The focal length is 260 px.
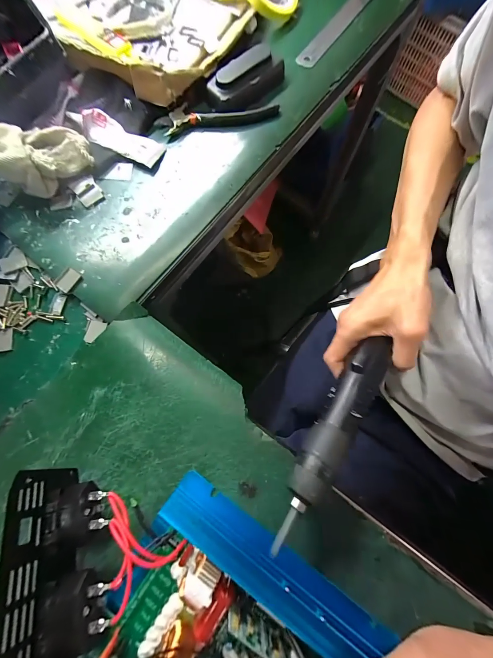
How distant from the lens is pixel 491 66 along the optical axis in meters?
0.204

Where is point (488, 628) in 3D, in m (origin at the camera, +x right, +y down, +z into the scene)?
(0.190, 0.234, 0.201)

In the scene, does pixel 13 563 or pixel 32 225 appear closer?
pixel 13 563

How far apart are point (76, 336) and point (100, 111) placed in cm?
25.3

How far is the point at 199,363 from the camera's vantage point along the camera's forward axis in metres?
0.260

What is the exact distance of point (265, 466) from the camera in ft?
0.761

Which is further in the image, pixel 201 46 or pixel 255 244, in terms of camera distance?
pixel 255 244

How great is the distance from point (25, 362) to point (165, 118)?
12.40 inches

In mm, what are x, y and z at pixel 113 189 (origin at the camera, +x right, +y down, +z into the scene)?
(-153, -161, 295)

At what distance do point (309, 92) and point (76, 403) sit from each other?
1.474ft

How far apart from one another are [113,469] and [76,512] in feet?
0.131

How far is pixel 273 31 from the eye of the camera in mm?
355

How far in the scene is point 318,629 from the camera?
0.168m

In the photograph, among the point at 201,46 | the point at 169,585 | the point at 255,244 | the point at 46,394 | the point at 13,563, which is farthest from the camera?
the point at 255,244

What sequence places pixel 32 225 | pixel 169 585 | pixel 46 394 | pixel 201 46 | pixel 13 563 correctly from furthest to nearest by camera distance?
1. pixel 201 46
2. pixel 32 225
3. pixel 46 394
4. pixel 169 585
5. pixel 13 563

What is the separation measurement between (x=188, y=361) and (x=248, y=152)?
0.255 metres

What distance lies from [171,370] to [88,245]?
16.2 cm

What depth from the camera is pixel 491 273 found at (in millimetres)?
240

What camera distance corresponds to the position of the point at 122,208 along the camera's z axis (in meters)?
0.289

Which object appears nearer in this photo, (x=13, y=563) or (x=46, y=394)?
(x=13, y=563)

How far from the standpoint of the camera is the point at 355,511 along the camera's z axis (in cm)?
22.6

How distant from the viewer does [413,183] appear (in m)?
0.285

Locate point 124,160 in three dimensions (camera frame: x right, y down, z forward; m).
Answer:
(-0.141, -0.195, 0.297)
